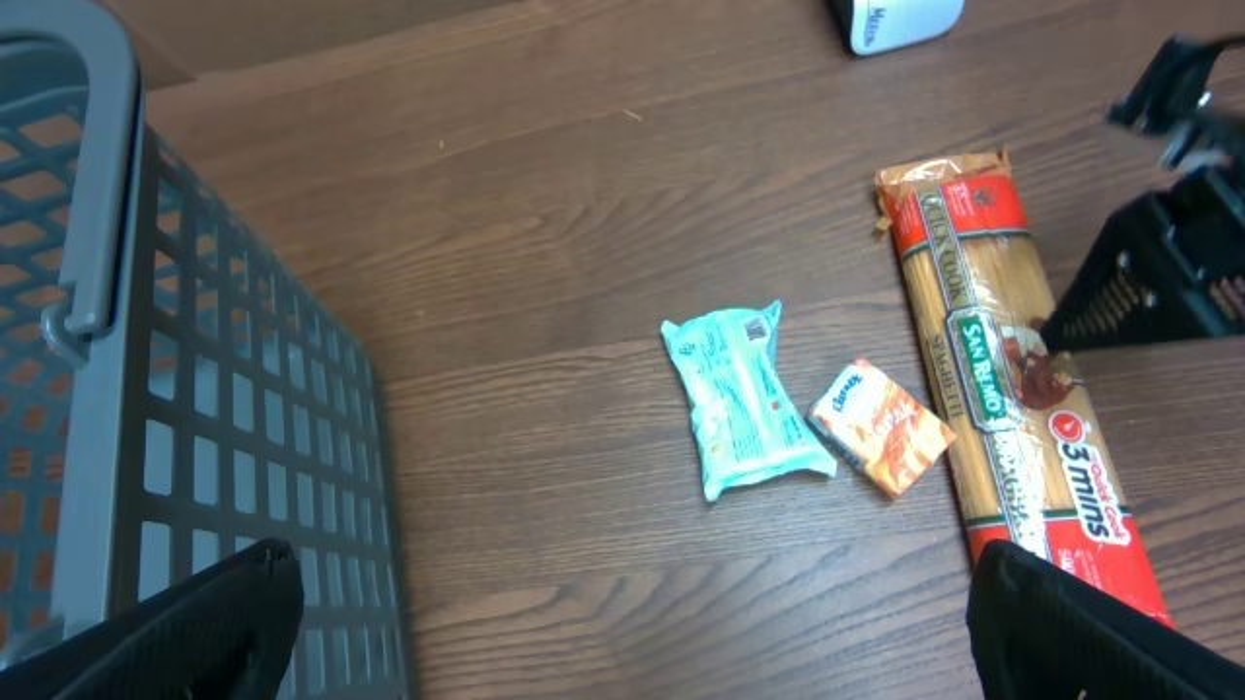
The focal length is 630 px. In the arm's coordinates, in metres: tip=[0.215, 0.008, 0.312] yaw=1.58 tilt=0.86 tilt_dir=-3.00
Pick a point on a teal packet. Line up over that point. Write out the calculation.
Teal packet: at (759, 446)
Spot straight below the gripper: (696, 602)
Offset right in the image ≈ 0.043 m
Offset up in the image ≈ 0.091 m
Image right, in the arm's axes = (cos(yaw), sin(yaw)) = (cos(1.58), sin(1.58)) = (-0.009, 1.000)
Image up, in the arm's axes = (-sin(yaw), cos(yaw)) = (-1.000, -0.009)
Move = offset right × image right + offset up × image up = 0.043 × (-0.009, 1.000) + 0.091 × (-1.000, -0.009) = (-0.091, 0.042) m
New position = tip + move = (0.215, 0.008) + (-0.091, 0.042) = (0.124, 0.050) m
Length of the move = √((-0.091)² + 0.042²) = 0.100 m
Lined up before moving (within 0.02 m)? 0.100 ≥ 0.02, so no
